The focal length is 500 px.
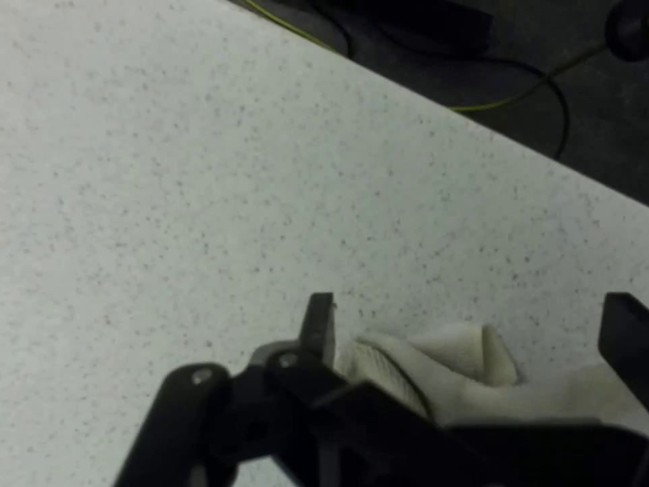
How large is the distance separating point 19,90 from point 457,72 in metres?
0.93

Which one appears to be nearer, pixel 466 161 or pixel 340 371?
pixel 466 161

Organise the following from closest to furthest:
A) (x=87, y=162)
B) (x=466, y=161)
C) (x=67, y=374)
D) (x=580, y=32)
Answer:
(x=466, y=161) < (x=87, y=162) < (x=67, y=374) < (x=580, y=32)

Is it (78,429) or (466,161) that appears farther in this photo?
(78,429)

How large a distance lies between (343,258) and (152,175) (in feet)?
0.31

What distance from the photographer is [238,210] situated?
23.1cm

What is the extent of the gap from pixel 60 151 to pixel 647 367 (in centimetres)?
24.4

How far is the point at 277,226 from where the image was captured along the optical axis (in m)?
0.23

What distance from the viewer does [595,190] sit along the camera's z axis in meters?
0.21

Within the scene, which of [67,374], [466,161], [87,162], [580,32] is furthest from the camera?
[580,32]

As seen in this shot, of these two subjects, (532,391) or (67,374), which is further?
(67,374)

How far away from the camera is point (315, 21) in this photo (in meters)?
1.03

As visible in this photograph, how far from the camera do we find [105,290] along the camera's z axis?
24.6 centimetres

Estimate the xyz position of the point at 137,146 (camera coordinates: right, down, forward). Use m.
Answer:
(-0.083, -0.044, 0.231)

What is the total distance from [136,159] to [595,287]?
0.713ft

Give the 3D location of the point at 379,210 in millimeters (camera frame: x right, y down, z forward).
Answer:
(25, -15, 224)

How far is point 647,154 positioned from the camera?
39.76 inches

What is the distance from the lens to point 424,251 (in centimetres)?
22.5

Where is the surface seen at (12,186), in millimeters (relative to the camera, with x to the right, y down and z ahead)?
(-142, -26, 242)

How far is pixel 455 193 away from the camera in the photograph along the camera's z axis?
21.8 cm

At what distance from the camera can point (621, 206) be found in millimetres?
211

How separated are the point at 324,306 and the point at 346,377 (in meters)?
0.10

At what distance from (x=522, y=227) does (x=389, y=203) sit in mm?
62
